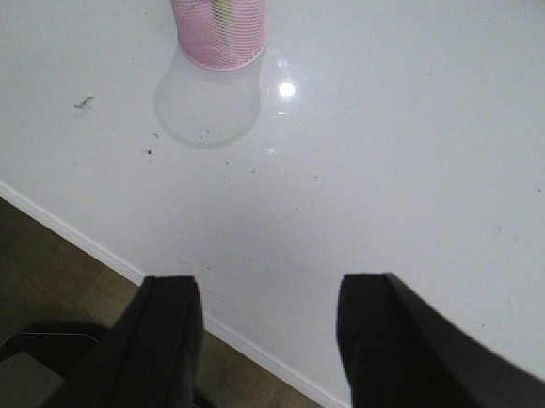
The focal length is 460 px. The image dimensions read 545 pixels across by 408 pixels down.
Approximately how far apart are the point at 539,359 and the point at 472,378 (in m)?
0.309

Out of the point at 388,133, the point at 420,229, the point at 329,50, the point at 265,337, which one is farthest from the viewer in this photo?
the point at 329,50

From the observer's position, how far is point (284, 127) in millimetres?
386

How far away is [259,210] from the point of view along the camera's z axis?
36.1 centimetres

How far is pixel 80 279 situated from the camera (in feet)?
3.717

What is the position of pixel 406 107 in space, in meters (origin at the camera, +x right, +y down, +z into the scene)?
(0.114, -0.082, 0.394)

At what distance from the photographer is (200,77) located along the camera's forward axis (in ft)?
1.317

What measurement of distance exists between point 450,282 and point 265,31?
0.257 meters

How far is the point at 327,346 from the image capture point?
12.92 inches

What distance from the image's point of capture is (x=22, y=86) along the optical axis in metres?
0.396

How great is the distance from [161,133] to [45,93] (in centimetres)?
10.9

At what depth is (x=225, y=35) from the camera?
36.1 centimetres

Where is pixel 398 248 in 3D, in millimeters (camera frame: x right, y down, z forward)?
(95, 34, 352)

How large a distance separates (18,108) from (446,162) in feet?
1.181

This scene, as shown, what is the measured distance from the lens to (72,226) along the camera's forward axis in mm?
354

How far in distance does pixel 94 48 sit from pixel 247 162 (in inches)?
7.05

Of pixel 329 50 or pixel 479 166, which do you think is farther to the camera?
pixel 329 50

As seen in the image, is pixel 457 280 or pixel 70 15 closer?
pixel 457 280

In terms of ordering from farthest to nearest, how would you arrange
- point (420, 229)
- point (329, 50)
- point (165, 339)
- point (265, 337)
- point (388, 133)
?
point (329, 50) → point (388, 133) → point (420, 229) → point (265, 337) → point (165, 339)

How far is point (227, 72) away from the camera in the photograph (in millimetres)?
403

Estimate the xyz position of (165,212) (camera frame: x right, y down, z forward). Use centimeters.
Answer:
(-8.4, 0.7, 35.9)

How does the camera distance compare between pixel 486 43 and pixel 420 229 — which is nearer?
pixel 420 229

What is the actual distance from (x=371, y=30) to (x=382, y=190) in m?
0.158
